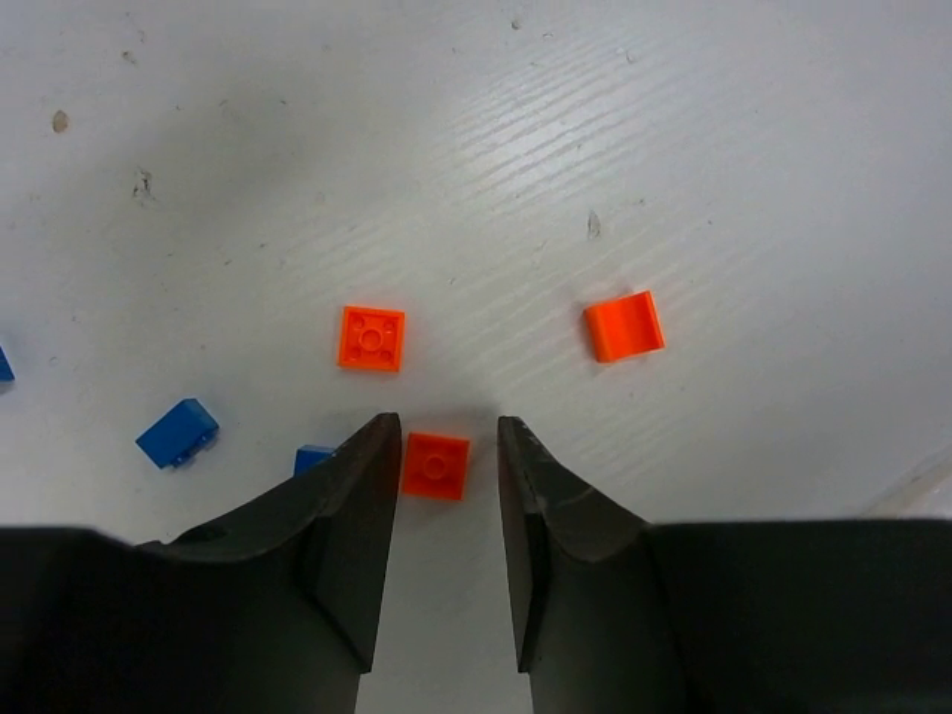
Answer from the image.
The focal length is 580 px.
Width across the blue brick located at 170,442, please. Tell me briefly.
12 millimetres or so.
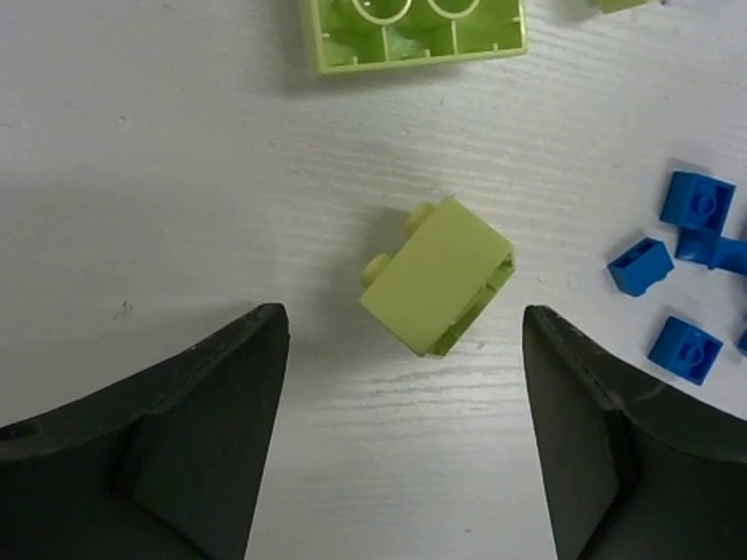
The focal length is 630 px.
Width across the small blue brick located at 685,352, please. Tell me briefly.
19 millimetres or so.
